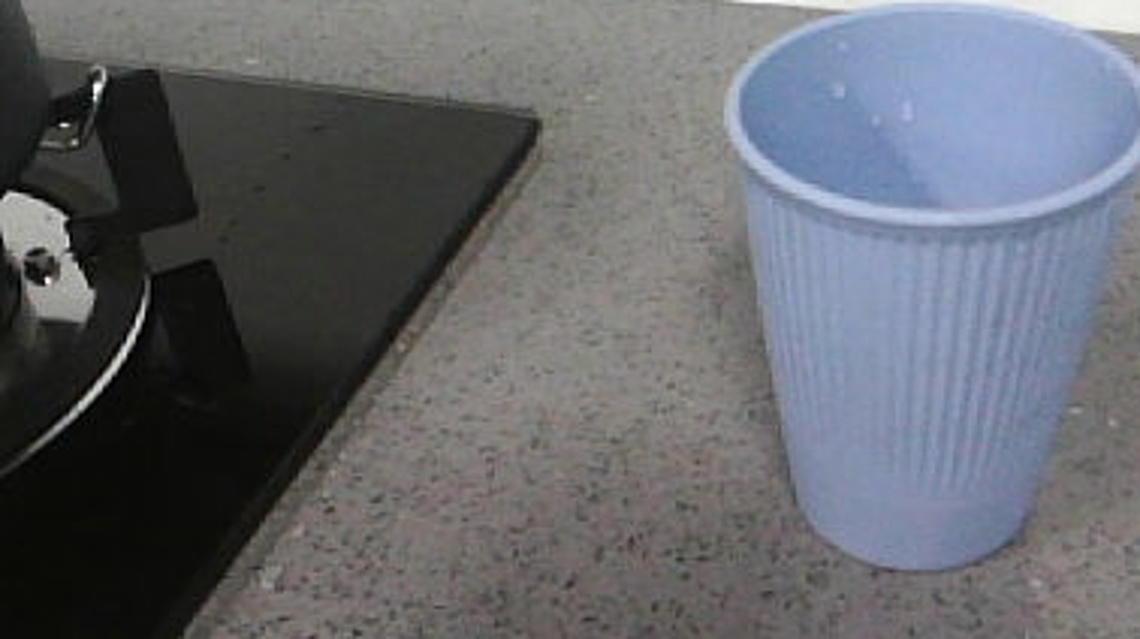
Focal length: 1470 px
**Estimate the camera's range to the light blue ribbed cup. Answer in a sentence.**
I'd say 32.6cm.

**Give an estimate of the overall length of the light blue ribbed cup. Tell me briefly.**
11.7cm, roughly.

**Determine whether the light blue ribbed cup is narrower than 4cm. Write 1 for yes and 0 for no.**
0

